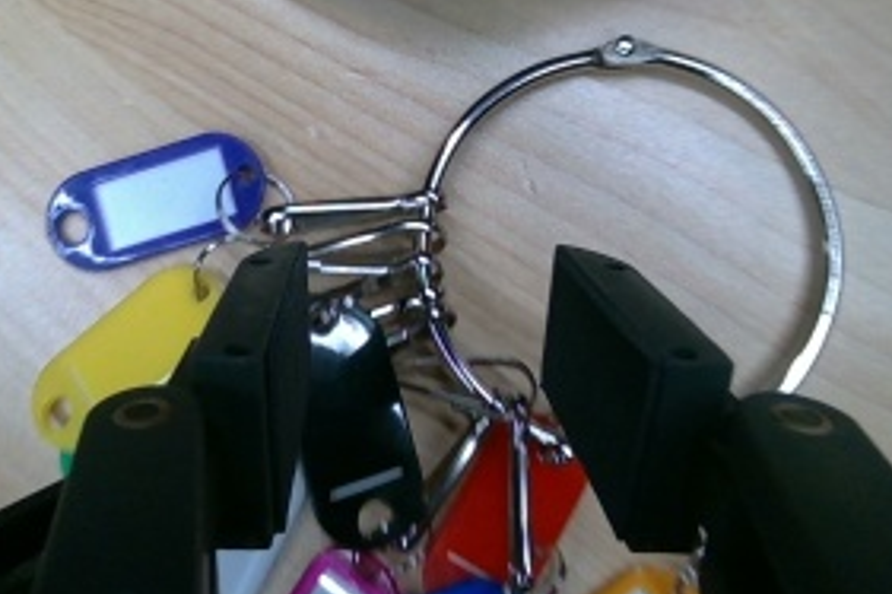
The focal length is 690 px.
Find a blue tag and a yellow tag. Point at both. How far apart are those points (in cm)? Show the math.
Blue tag: pixel (153, 195), depth ≈ 14.2 cm
Yellow tag: pixel (122, 357), depth ≈ 14.0 cm
Offset across the image ≈ 3.4 cm
Depth offset = 14.2 - 14.0 = 0.2 cm
Total distance = √(offset across the image² + depth offset²) = √(3.4² + 0.2²) = 3.4 cm
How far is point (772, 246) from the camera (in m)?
0.145
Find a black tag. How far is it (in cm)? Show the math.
Position in the image: (353, 420)
Edge pixels: (330, 326), (379, 546)
Apparent size = √((379 - 330)² + (546 - 326)²) = 225 px
True size ≈ 4.2 cm
Distance from the camera = focal length × true size / apparent size = 690 × 4.2 / 225 = 12.9 cm
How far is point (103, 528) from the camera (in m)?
0.056
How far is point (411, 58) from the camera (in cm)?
14.5
